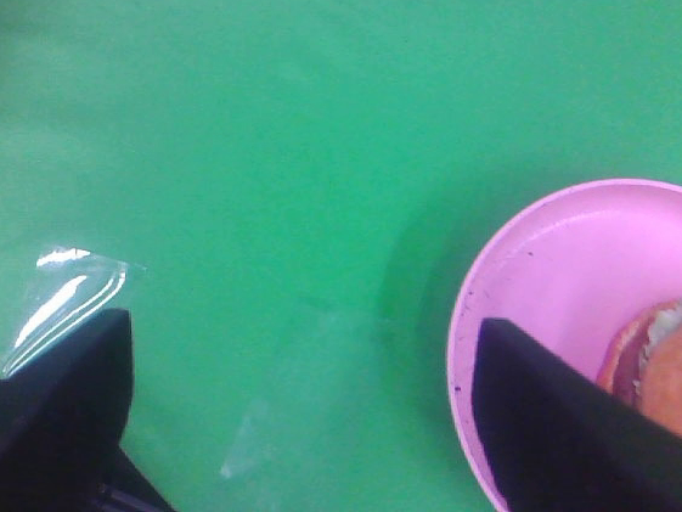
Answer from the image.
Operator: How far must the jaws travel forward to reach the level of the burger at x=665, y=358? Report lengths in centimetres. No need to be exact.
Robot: 12 cm.
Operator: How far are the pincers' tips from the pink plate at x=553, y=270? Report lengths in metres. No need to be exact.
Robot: 0.27 m.
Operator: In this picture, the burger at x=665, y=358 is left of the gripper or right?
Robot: Right.
